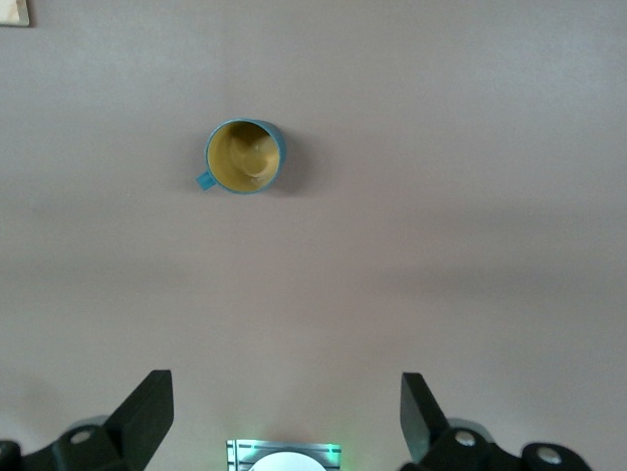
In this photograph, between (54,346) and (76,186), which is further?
(54,346)

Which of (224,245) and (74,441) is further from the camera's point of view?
(224,245)

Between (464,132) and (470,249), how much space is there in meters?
0.158

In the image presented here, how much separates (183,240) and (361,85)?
31.8cm

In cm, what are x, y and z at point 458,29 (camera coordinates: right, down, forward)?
(17.2, -24.3, 45.7)

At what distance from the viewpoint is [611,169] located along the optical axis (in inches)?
19.44

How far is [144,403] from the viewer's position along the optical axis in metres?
0.125

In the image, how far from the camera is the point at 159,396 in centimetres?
13.7

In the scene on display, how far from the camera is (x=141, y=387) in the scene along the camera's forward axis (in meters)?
0.132

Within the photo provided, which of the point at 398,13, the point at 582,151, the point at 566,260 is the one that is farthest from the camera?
the point at 566,260

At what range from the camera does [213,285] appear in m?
0.569

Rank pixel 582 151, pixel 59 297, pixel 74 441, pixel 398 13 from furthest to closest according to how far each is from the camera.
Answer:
pixel 59 297
pixel 582 151
pixel 398 13
pixel 74 441

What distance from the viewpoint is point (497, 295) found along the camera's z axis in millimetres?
551

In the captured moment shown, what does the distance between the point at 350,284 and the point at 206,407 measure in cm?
32.0

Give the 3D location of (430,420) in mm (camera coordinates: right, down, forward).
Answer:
(35, 55, 114)

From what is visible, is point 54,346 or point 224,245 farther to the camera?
point 54,346

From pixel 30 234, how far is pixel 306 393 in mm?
474

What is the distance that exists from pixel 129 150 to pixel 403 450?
0.627 metres

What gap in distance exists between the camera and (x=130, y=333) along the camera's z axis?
1.969 feet

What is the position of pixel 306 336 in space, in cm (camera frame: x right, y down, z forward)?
(-1.0, 15.3, 58.6)

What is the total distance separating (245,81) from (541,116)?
14.62 inches

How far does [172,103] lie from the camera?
0.499 m

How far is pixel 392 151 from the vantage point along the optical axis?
0.502 metres
